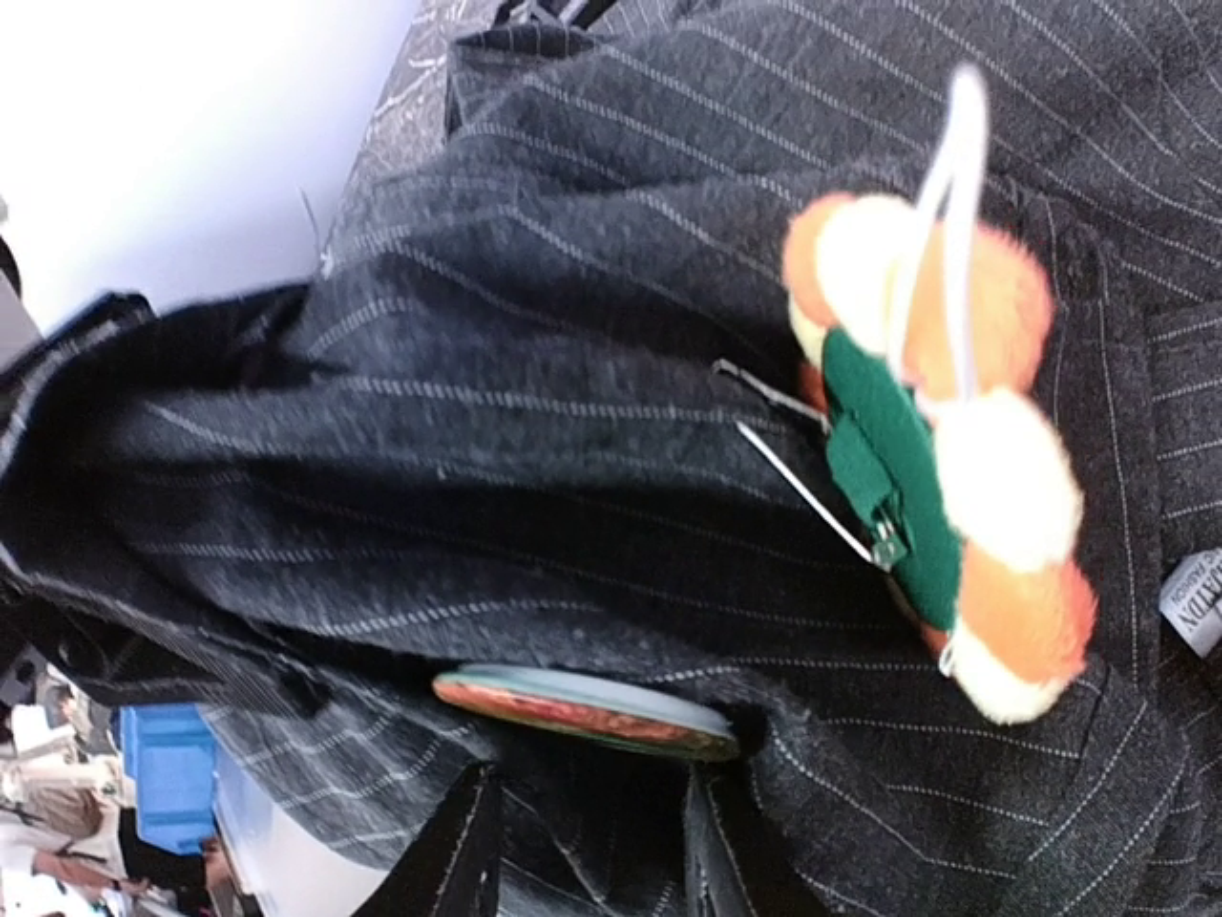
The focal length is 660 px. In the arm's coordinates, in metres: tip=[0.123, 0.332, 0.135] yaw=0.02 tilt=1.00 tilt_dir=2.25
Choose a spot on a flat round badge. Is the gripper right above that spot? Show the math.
Flat round badge: at (583, 711)
Going straight down, the gripper lands at: (595, 791)
Gap right in the picture ≈ 0.011 m
Gap up in the picture ≈ 0.016 m
Picture right, in the arm's axes = (cos(yaw), sin(yaw)) = (cos(0.02), sin(0.02)) = (1.000, 0.020)
Picture up, in the arm's axes = (-sin(yaw), cos(yaw)) = (-0.020, 1.000)
Move = gap right × picture right + gap up × picture up = 0.011 × (1.000, 0.020) + 0.016 × (-0.020, 1.000) = (0.011, 0.016) m
New position = tip + move = (0.123, 0.332) + (0.011, 0.016) = (0.134, 0.348) m
Distance to move = √(0.011² + 0.016²) = 0.019 m
Lined up (within 0.02 m)? 0.019 < 0.02, so yes
